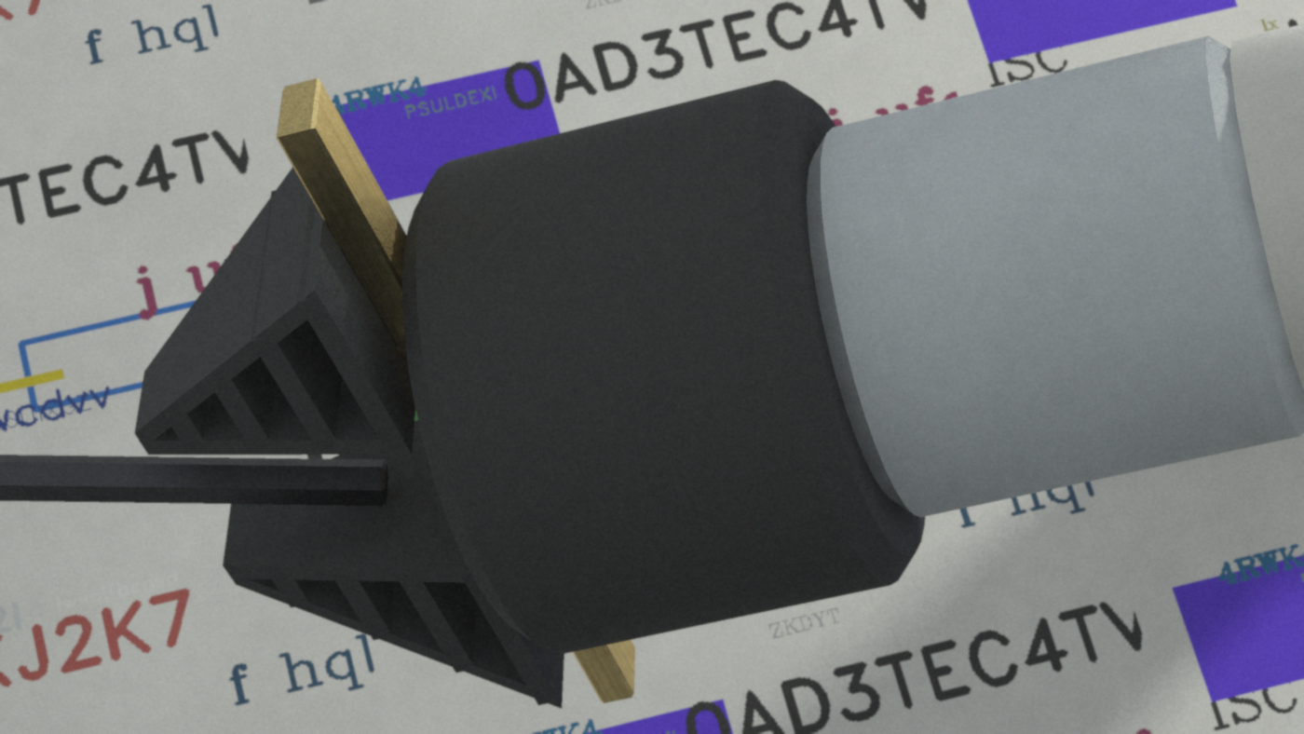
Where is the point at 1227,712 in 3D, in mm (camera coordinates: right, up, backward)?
(153, -92, -939)

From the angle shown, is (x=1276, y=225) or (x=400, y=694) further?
(x=400, y=694)

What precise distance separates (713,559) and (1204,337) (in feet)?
0.25

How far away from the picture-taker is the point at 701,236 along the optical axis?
496mm

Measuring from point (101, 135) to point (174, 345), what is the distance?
0.48 meters

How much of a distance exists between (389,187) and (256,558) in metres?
0.45

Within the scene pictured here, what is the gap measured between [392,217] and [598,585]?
6.2 cm

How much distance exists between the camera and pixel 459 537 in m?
0.51

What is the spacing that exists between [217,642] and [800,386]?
0.48 m

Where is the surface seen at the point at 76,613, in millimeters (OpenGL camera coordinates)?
(-154, -66, -948)

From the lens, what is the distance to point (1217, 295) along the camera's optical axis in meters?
0.48

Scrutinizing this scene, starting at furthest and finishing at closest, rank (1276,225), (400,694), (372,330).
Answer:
1. (400,694)
2. (372,330)
3. (1276,225)

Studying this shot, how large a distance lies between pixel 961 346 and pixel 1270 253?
44 mm

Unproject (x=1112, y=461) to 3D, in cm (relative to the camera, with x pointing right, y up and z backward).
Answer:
(6.6, -1.4, -50.5)

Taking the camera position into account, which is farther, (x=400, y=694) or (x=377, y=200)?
(x=400, y=694)

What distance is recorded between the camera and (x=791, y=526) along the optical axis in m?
0.50

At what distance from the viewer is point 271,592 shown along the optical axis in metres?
0.56

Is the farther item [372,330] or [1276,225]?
[372,330]

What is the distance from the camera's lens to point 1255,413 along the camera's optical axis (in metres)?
0.49

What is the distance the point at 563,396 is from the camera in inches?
19.60

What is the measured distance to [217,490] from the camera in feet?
1.81

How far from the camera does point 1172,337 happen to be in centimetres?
48.8

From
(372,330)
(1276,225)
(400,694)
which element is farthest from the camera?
(400,694)
